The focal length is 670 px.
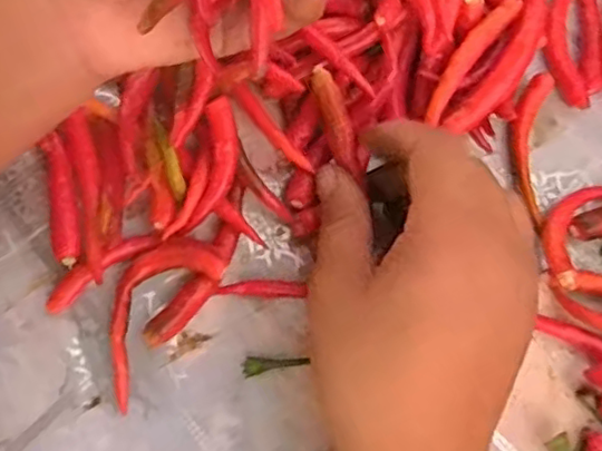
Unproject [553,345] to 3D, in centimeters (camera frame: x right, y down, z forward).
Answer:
(10.4, 4.9, 30.4)

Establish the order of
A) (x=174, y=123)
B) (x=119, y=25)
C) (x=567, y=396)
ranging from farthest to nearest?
(x=567, y=396), (x=174, y=123), (x=119, y=25)

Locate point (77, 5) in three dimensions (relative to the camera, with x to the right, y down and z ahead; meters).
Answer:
(-0.071, -0.070, 0.201)

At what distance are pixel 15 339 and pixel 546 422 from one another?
217mm

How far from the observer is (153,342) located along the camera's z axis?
0.265 metres

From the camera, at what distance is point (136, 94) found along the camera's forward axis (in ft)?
0.915

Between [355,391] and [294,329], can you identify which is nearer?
[355,391]

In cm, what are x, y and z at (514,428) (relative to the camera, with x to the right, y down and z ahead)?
(8.3, 7.9, 29.0)

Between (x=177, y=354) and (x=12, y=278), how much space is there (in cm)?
7.5

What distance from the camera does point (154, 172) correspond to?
272mm

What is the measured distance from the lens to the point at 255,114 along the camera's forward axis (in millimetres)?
286

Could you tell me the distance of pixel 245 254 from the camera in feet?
0.948

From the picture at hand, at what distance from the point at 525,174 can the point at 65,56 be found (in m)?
0.209

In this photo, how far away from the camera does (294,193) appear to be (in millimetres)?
290

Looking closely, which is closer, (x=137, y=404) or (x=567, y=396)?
(x=137, y=404)

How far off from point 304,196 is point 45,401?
0.133m

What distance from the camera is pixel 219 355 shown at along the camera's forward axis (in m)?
0.277

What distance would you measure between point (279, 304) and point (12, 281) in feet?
0.363

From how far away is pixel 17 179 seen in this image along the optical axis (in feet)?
0.919

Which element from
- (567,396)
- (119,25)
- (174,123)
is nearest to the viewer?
(119,25)

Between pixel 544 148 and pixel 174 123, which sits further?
pixel 544 148

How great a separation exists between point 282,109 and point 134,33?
10.0 cm

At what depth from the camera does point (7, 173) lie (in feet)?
0.920
